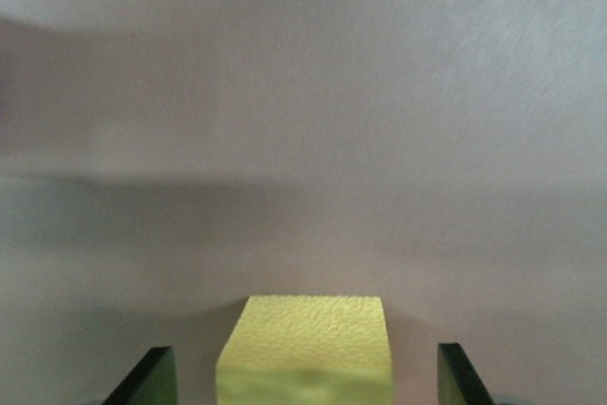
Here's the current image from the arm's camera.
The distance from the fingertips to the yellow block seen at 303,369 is 1.7 cm.
